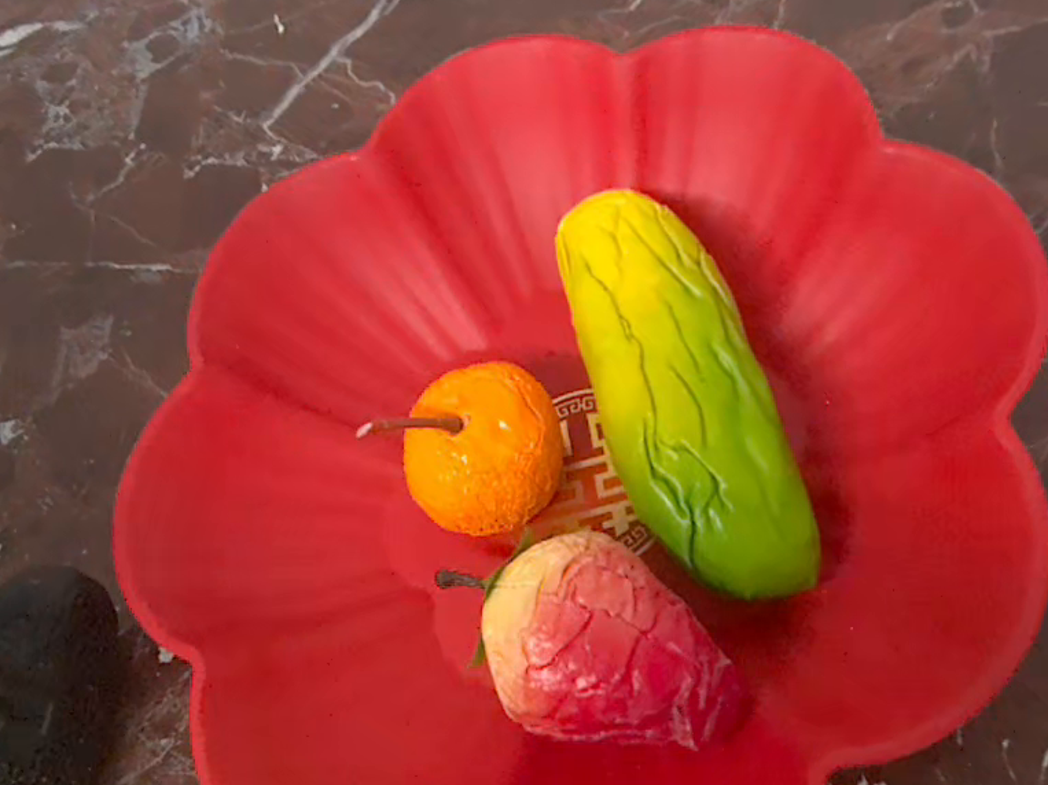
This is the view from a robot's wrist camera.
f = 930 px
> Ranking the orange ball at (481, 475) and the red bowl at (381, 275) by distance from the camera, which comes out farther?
red bowl
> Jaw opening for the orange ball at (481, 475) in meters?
0.045
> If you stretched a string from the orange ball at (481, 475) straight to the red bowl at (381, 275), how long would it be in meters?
0.091
